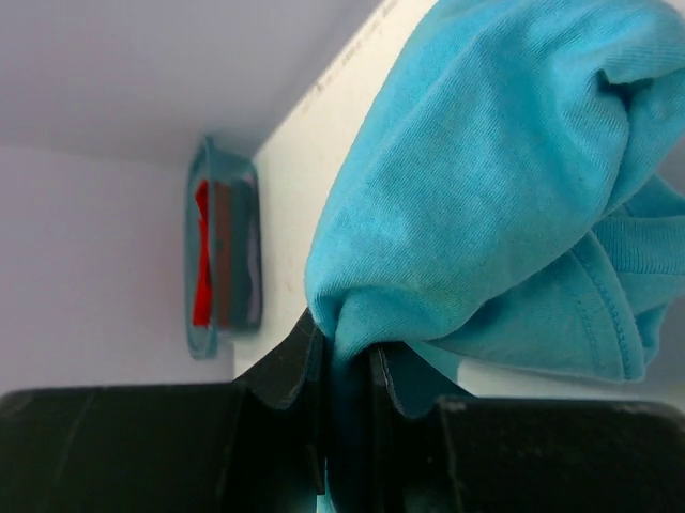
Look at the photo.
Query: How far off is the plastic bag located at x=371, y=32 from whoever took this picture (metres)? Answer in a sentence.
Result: There isn't a plastic bag in this view.
Query: Give the pixel coordinates of a turquoise shirt.
Result: x=483, y=182
